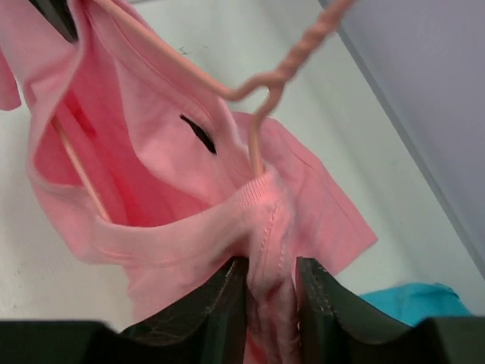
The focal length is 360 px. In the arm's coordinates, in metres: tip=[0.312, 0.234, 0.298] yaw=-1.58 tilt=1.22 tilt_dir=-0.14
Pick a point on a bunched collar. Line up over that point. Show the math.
Bunched collar: at (271, 225)
Spot straight below the gripper: (272, 264)
Offset right in the picture ≈ -0.011 m
Offset up in the picture ≈ 0.007 m
Picture right, in the arm's axes = (cos(yaw), sin(yaw)) = (cos(-1.58), sin(-1.58)) = (-0.009, -1.000)
Picture up, in the arm's axes = (-sin(yaw), cos(yaw)) = (1.000, -0.009)
Move = offset right × picture right + offset up × picture up = -0.011 × (-0.009, -1.000) + 0.007 × (1.000, -0.009) = (0.007, 0.011) m
Target = tip + move = (0.312, 0.234) + (0.007, 0.011) = (0.319, 0.245) m
Length of the move = √(0.007² + 0.011²) = 0.013 m
Lined up already (within 0.02 m)? 0.013 < 0.02, so yes
